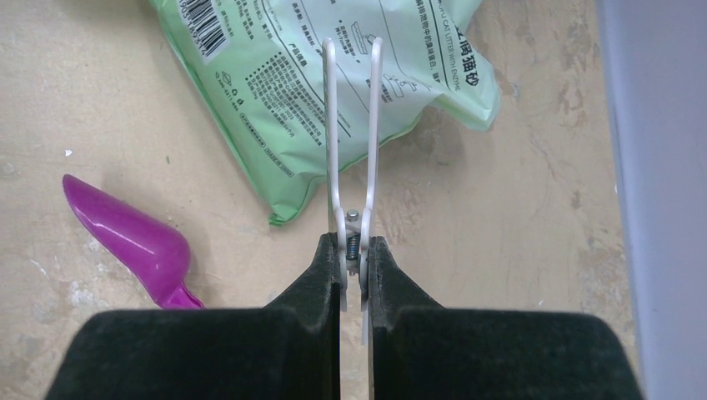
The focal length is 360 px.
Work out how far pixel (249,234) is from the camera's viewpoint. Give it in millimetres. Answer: ~348 millimetres
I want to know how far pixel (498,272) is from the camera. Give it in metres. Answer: ~0.422 metres
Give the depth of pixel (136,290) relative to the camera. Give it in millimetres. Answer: ~323 millimetres
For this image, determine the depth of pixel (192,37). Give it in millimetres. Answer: ~266 millimetres
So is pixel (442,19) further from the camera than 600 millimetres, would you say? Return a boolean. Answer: false
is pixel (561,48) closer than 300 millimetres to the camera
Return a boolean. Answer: false
